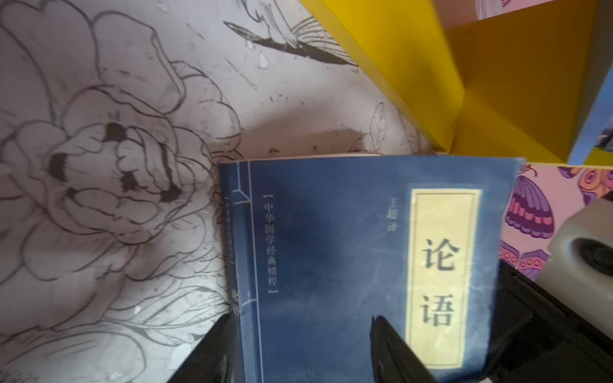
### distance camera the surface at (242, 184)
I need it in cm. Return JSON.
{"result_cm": 10.5}

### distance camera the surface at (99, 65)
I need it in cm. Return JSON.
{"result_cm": 8.2}

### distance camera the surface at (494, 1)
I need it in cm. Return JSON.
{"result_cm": 48.4}

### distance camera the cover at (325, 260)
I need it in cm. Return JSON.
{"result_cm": 10.9}

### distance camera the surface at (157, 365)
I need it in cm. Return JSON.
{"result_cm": 10.9}

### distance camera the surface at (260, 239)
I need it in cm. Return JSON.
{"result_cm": 10.8}

